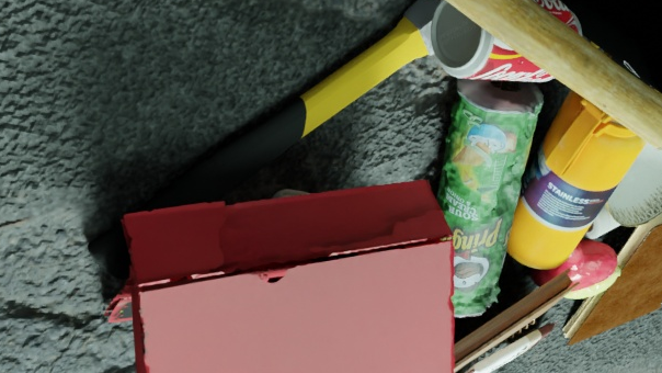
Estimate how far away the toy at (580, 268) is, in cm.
102.7
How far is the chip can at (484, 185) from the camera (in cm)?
85.5
